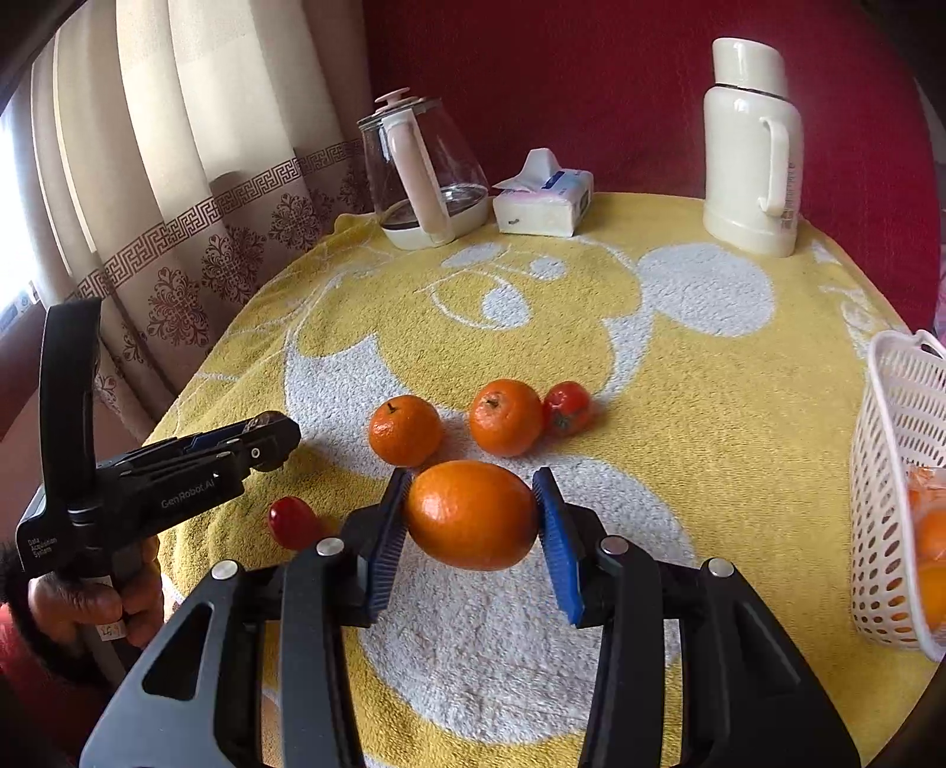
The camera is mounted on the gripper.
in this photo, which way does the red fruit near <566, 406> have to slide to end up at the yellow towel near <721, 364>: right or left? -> right
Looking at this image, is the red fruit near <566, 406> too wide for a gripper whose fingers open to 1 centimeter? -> yes
